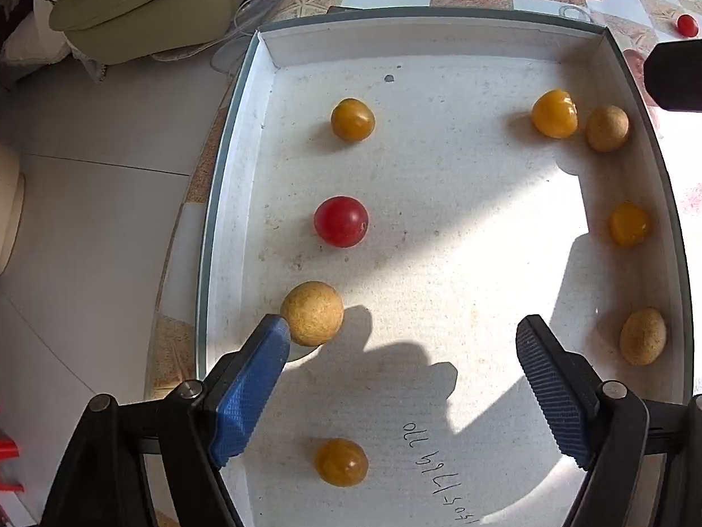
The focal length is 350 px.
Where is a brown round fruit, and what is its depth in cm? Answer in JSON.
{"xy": [312, 307], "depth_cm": 13.1}
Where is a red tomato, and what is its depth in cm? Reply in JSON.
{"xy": [340, 220], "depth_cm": 14.4}
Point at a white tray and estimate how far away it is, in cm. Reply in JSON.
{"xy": [488, 230], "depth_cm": 15.9}
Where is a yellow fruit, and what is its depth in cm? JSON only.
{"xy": [553, 115], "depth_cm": 15.7}
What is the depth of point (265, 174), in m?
0.176
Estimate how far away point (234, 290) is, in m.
0.151
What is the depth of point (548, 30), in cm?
16.9
